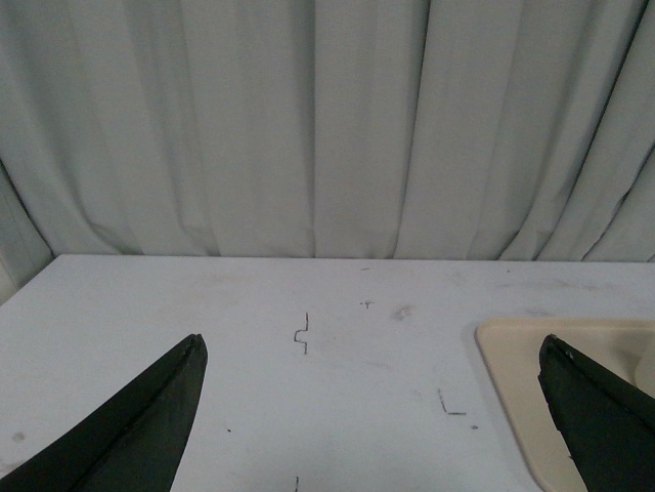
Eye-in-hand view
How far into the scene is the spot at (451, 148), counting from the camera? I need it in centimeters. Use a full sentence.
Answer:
The distance from the camera to the spot at (451, 148) is 49.4 centimeters.
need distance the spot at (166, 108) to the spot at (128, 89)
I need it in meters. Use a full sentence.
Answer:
The distance from the spot at (166, 108) to the spot at (128, 89) is 0.043 meters.
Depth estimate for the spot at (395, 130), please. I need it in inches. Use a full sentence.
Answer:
The camera is separated from the spot at (395, 130) by 19.2 inches.
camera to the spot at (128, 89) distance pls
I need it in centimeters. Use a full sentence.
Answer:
The spot at (128, 89) lies at roughly 46.0 centimeters from the camera.
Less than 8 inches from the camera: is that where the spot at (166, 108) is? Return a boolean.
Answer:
False
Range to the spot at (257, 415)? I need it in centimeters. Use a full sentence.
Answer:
The depth of the spot at (257, 415) is 38.5 centimeters.
